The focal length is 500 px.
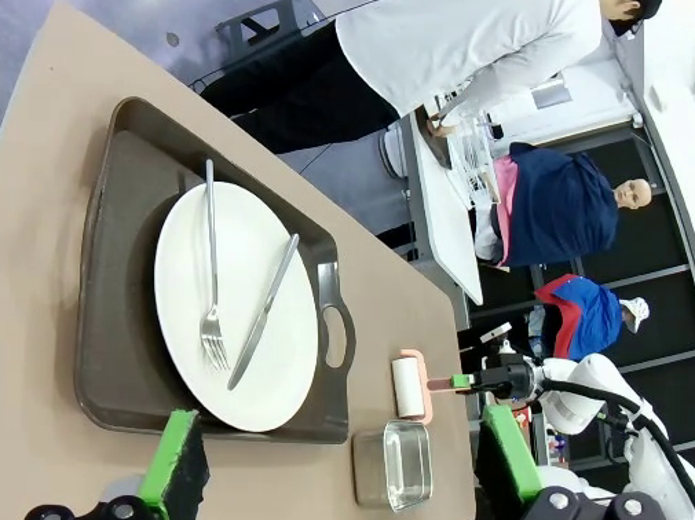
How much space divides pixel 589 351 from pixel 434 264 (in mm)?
2086

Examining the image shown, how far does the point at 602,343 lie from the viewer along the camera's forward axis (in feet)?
9.872

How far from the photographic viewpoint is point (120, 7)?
156.8cm

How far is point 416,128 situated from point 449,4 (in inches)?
19.10

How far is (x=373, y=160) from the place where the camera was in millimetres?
3486

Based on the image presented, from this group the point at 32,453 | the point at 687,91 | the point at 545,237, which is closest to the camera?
the point at 32,453

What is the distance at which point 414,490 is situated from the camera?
741 millimetres

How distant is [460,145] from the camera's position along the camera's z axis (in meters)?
1.871

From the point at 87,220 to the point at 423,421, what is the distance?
64.6cm

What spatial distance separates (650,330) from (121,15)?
4.680 metres

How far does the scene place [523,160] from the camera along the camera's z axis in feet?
7.584

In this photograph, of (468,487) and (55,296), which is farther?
(468,487)

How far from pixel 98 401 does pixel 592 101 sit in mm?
5294

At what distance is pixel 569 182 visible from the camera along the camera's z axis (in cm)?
215.9

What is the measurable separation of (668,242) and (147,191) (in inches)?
193.22

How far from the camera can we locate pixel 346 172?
3.008 m

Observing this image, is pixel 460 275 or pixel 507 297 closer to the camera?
pixel 460 275

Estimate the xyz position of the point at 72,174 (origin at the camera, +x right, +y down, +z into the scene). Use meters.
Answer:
(-0.221, -0.072, 0.358)

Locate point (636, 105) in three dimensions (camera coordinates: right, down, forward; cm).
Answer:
(291.9, -158.9, 432.0)

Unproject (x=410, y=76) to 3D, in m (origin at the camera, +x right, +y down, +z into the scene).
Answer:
(0.159, -0.459, 1.189)

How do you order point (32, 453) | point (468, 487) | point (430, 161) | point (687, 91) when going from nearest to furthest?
point (32, 453)
point (468, 487)
point (430, 161)
point (687, 91)

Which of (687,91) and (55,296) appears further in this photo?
(687,91)

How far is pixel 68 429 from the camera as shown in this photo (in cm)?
30.0
